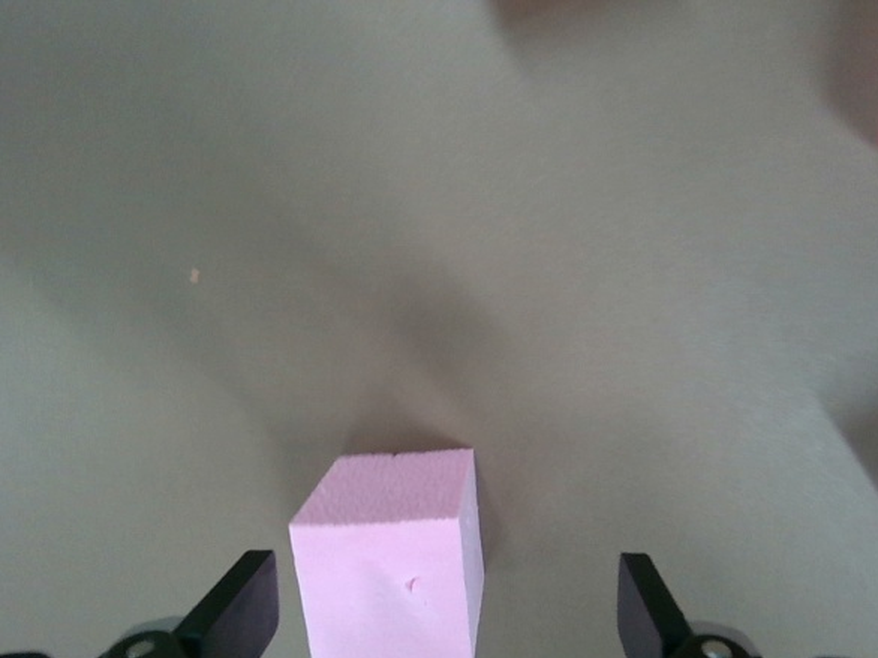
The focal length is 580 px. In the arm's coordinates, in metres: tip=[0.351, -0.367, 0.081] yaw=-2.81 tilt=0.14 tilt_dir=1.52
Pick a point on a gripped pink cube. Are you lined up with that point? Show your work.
Gripped pink cube: pixel (384, 535)
Going straight down, the gripper lands at: (457, 533)
Offset right in the picture ≈ -0.025 m
Offset up in the picture ≈ -0.001 m
Picture right, in the arm's axes = (cos(yaw), sin(yaw)) = (cos(-2.81), sin(-2.81)) = (-0.946, -0.326)
Picture up, in the arm's axes = (-sin(yaw), cos(yaw)) = (0.326, -0.946)
Move = offset right × picture right + offset up × picture up = -0.025 × (-0.946, -0.326) + (-0.001) × (0.326, -0.946) = (0.023, 0.009) m
New position = tip + move = (0.351, -0.367) + (0.023, 0.009) = (0.374, -0.358) m
Distance to move = √(0.023² + 0.009²) = 0.025 m
Lined up (within 0.02 m)? 0.025 ≥ 0.02, so no
